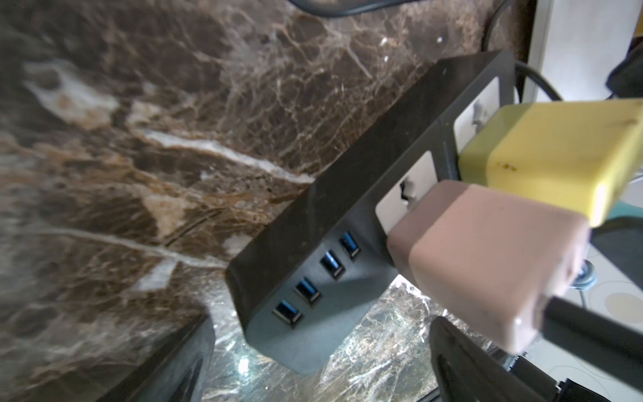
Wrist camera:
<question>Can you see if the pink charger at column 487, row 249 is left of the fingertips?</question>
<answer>no</answer>
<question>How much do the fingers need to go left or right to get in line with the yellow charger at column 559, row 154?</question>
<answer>right by 8.7 cm</answer>
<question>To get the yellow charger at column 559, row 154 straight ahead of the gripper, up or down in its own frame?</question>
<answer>up</answer>
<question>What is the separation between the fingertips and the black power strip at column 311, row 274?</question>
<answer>around 3.3 cm</answer>
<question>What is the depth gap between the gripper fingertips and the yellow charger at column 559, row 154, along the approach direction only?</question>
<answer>around 1.7 cm</answer>
